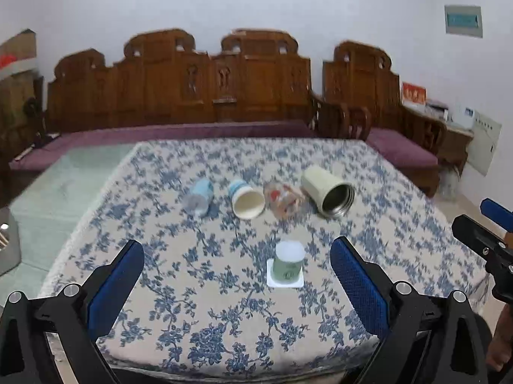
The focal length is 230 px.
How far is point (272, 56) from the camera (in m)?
1.421
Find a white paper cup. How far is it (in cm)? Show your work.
Location: (247, 200)
Edges: (231, 202), (263, 194)
Size in the image = √((263 - 231)² + (202 - 194)²) = 33 px
Physical size ≈ 7.1 cm
Distance from the camera = focal length · physical size / size in the image = 230 · 7.1 / 33 = 49.5 cm
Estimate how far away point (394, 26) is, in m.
1.271
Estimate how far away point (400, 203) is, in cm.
54.2
